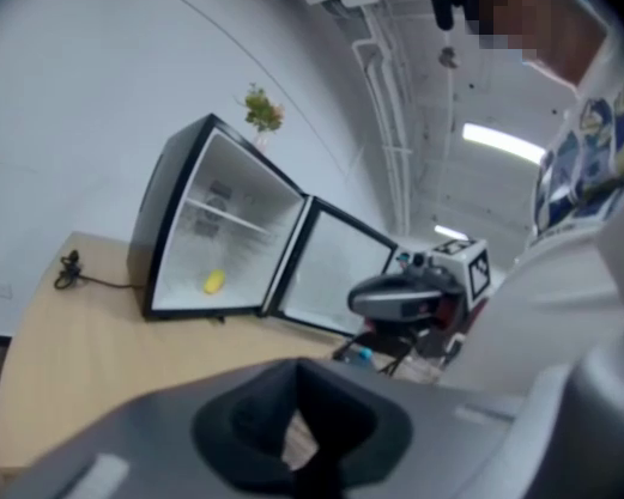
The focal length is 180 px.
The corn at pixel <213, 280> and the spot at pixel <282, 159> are 1.19m apart.
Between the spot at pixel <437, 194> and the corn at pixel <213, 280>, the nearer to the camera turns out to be the corn at pixel <213, 280>.
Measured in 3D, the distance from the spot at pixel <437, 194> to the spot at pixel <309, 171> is 3.57m.
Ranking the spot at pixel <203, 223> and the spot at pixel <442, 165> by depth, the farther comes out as the spot at pixel <442, 165>.
